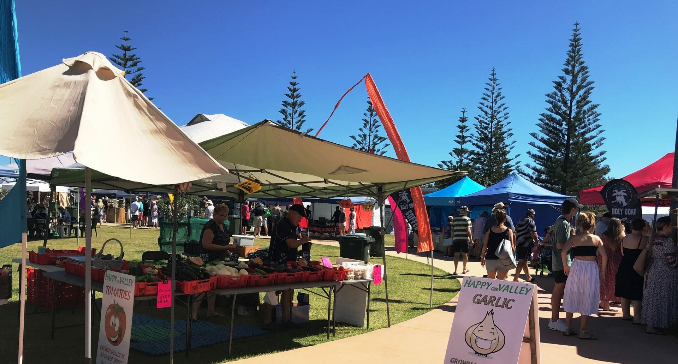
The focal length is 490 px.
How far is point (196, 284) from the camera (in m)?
4.406
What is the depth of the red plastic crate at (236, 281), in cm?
485.2
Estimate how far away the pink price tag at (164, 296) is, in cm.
411.7
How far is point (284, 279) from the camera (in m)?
5.266
